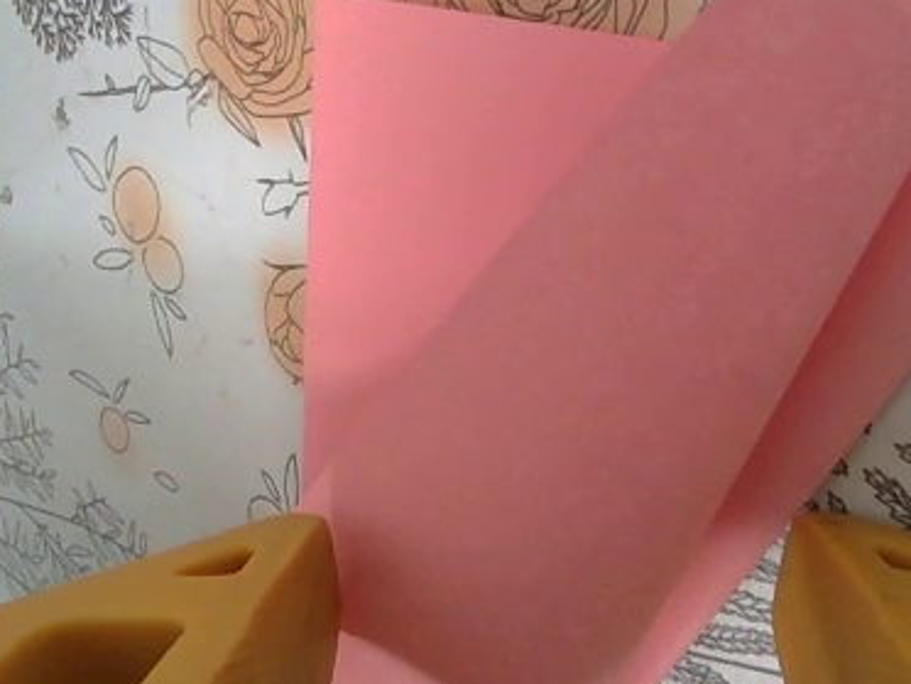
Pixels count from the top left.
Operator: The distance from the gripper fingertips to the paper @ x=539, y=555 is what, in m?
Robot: I estimate 0.004 m.
